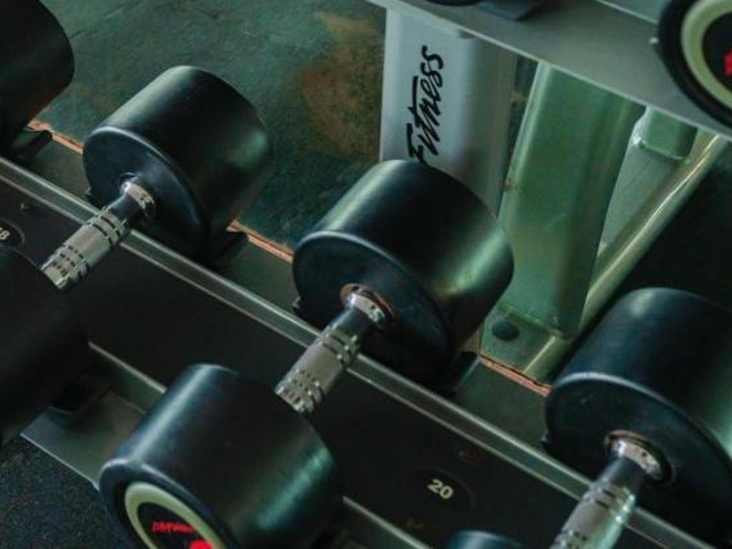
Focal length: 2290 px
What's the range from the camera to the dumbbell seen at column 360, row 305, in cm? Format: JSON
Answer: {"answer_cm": 143.3}
